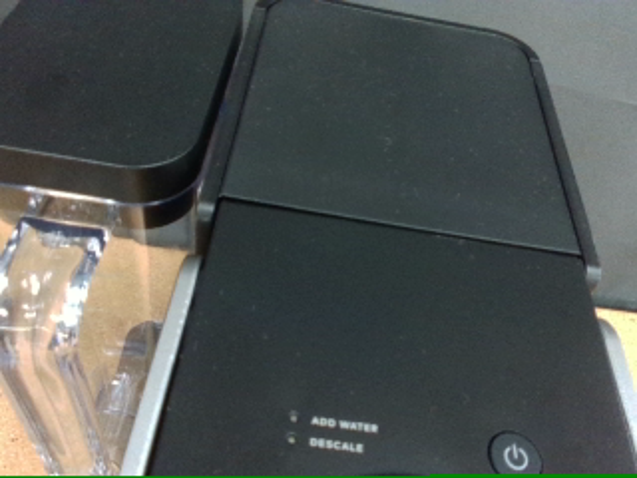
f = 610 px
If I drew a straight line from the surface at column 96, row 395 to the surface at column 438, row 132, how long would it be in cm? Answer in JSON. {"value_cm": 14.9}
How far does the surface at column 253, row 88 lie from the point of view of this shot in cm? Answer in JSON. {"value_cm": 20.6}
Hey, which is nearer the camera, the surface at column 442, row 200 or the surface at column 200, row 405? Answer in JSON. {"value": "surface at column 200, row 405"}
What's the camera's distance to the surface at column 438, row 132 in cm? Answer in JSON. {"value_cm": 20.8}
Estimate how far from the lens the surface at column 263, row 415 is. Report lengths in cm. Answer in JSON. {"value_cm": 13.3}
